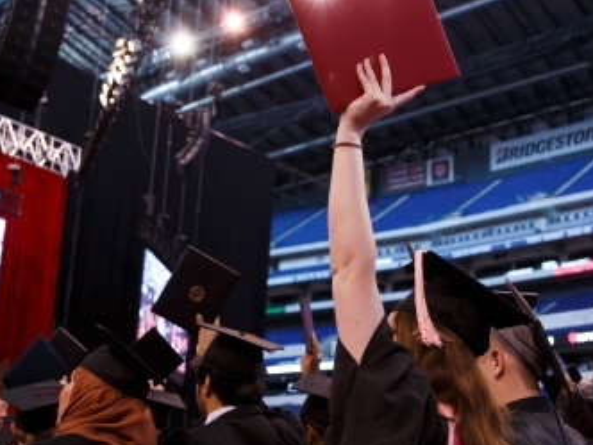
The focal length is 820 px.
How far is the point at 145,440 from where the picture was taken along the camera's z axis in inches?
89.2

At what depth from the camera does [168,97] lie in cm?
2205

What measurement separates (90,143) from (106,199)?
7.44 feet

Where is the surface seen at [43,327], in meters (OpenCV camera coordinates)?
(-3.80, 1.60, 12.77)

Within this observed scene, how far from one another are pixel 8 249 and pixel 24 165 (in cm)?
133

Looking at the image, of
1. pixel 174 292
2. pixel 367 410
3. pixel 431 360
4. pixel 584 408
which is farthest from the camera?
pixel 174 292

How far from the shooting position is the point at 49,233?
1311cm

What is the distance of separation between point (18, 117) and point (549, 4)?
13.5 m

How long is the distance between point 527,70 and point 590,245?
26.4 ft

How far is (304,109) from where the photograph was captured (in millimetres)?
23026

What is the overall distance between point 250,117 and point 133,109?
29.8 ft

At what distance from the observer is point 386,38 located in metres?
1.55

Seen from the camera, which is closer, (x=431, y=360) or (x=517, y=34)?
(x=431, y=360)

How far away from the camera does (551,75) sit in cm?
2423

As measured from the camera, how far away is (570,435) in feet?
7.01

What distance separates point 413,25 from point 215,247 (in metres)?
15.1

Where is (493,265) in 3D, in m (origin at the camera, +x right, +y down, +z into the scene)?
(7.56, 1.64, 30.97)

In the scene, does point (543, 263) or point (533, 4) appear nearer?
point (533, 4)

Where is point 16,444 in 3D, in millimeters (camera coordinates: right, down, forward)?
(-1467, 1171, 4444)

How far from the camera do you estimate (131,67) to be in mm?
11622

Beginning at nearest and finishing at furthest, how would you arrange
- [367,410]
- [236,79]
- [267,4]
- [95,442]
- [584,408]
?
[367,410]
[95,442]
[584,408]
[267,4]
[236,79]

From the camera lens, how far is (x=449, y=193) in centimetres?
3088

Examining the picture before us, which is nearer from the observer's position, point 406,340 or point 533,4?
point 406,340
